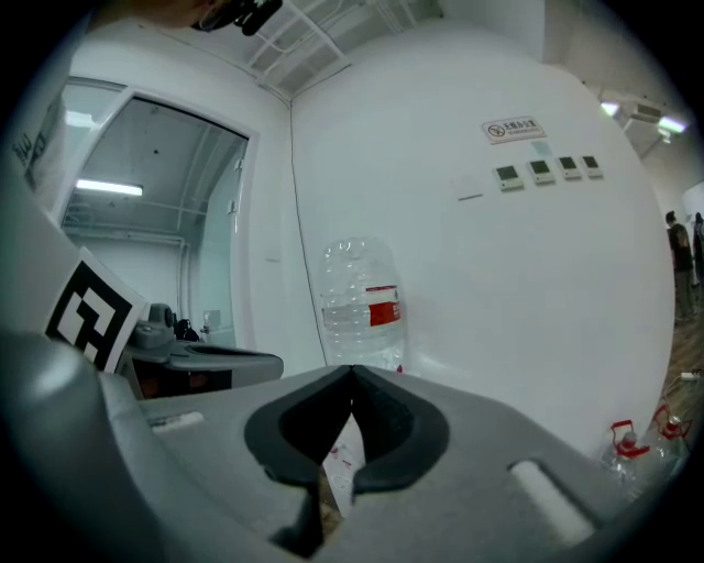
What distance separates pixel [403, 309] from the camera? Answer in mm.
636 mm
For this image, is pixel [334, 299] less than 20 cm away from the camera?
no
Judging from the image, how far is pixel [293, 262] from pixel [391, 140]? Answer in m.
0.854 m
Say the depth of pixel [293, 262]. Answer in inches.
38.5 in
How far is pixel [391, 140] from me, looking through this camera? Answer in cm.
64.6 cm
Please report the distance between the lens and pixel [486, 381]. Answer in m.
0.449 m
